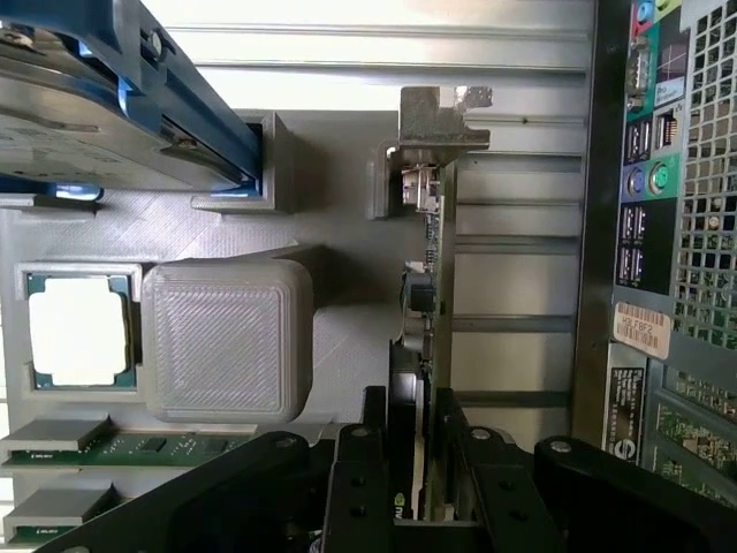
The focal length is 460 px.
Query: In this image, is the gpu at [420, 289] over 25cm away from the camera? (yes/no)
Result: No
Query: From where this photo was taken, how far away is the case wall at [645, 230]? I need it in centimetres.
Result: About 18.4cm
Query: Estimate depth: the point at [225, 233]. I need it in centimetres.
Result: About 21.3cm
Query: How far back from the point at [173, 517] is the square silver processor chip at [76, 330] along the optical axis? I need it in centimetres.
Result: About 12.4cm
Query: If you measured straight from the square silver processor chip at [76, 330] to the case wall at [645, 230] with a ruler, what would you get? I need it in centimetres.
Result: About 24.9cm
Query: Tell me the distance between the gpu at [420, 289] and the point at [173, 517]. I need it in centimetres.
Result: About 9.8cm
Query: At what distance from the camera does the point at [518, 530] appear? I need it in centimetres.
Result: About 7.1cm
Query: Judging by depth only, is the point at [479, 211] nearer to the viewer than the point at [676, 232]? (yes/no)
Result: No
